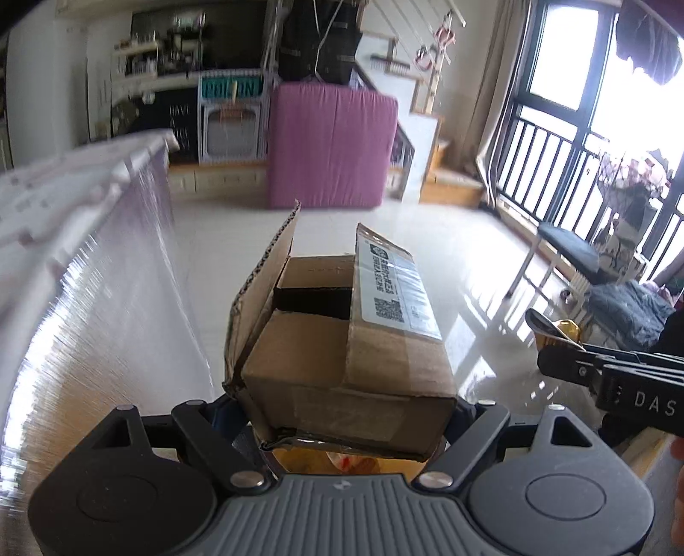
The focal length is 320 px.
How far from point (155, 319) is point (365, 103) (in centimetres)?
172.0

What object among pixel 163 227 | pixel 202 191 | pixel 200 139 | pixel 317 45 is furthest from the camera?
pixel 202 191

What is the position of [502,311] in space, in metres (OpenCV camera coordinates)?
(0.799, -0.002, 1.447)

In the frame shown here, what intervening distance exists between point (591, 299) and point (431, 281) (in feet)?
2.60

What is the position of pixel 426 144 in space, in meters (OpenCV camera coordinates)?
(0.593, -1.169, 1.965)

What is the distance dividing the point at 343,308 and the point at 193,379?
1.312 feet

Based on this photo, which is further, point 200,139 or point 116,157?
point 200,139

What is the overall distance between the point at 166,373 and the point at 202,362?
20.9cm

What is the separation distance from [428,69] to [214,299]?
1911mm

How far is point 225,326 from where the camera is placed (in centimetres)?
112.2

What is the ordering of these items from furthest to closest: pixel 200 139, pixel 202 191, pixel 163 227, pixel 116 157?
pixel 202 191 → pixel 200 139 → pixel 163 227 → pixel 116 157

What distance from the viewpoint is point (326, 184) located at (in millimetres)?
1778

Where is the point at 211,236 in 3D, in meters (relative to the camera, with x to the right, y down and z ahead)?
(-0.680, -0.391, 1.530)

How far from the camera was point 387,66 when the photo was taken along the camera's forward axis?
1511 millimetres

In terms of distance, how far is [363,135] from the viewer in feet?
5.38

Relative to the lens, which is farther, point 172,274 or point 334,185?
point 334,185

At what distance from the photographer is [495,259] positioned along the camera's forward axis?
6.018ft

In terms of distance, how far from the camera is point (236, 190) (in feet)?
6.11

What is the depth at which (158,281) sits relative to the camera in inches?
13.87

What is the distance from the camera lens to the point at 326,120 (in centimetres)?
152.7

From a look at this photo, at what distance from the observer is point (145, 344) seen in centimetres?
28.1

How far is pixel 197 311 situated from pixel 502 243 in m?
1.97
